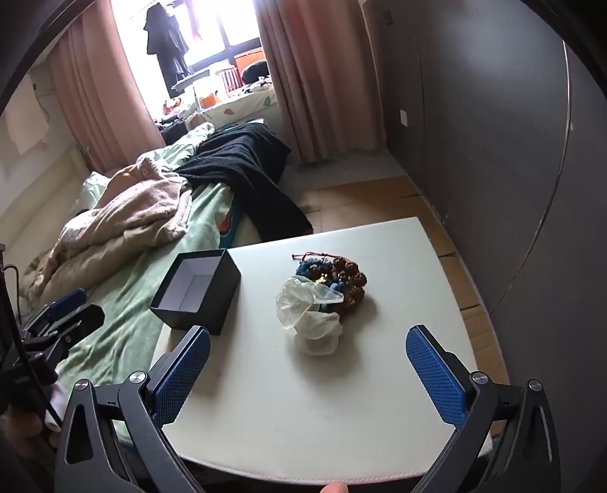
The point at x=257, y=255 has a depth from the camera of 0.395 metres.
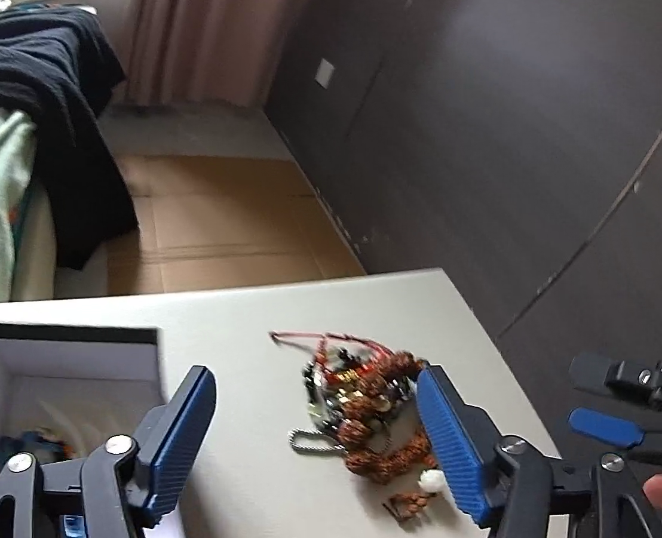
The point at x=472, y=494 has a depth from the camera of 0.068 metres.
